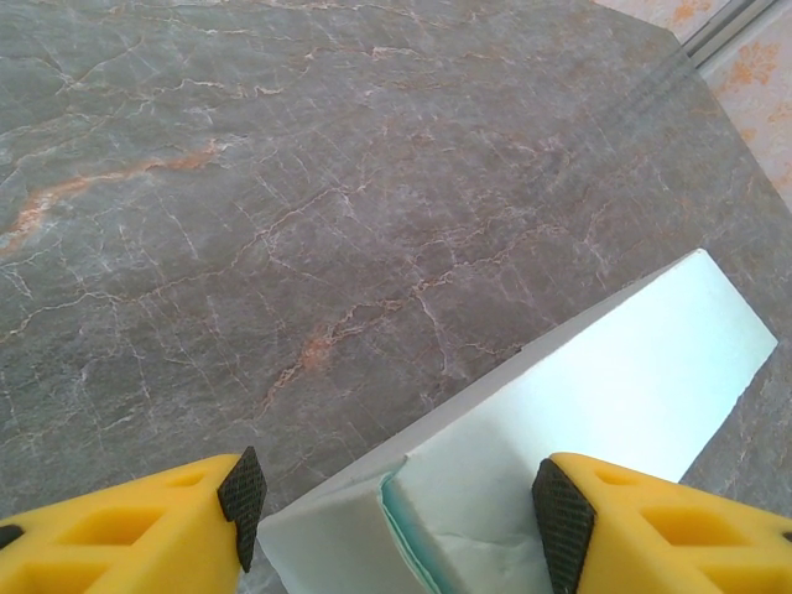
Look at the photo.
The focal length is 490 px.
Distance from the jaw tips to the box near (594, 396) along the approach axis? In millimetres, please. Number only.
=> 25
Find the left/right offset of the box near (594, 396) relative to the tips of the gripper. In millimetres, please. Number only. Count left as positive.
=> -47
